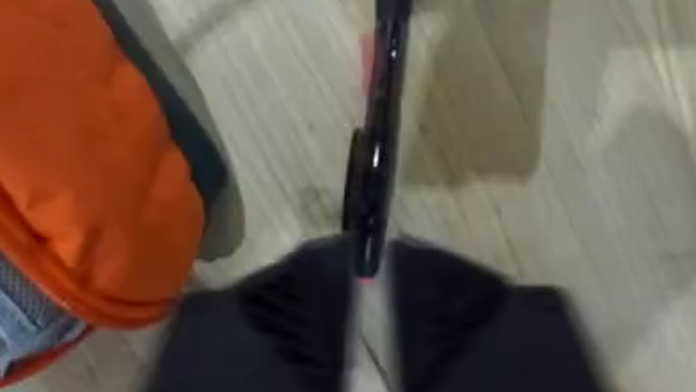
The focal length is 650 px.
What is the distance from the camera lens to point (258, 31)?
227 millimetres

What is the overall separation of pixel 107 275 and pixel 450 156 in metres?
0.122

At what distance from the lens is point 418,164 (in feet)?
0.770

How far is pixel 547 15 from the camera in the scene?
214mm

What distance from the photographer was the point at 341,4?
221 mm

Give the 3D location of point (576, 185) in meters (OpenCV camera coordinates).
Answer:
(0.082, -0.004, 0.231)

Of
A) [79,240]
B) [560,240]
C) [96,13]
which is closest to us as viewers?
[79,240]

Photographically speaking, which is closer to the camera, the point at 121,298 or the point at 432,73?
the point at 121,298

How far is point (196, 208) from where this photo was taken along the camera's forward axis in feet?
0.691

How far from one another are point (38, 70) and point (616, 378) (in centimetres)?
22.8

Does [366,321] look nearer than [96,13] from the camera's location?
No

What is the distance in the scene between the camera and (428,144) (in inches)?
9.14

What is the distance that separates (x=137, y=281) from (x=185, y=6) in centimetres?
10.0

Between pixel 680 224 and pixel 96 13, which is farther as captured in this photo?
pixel 680 224

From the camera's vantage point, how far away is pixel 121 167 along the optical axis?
0.595 ft

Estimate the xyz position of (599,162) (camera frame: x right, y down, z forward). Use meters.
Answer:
(0.089, -0.012, 0.227)

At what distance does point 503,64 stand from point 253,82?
8.8 centimetres

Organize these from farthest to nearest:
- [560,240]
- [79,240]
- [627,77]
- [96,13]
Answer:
[560,240], [627,77], [96,13], [79,240]

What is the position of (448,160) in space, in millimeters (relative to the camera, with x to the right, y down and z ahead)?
(36, -13, 233)

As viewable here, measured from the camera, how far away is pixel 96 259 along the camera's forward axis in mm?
169

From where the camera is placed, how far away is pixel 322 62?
0.228 metres

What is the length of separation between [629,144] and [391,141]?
0.083 m

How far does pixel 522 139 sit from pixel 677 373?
11.4 cm
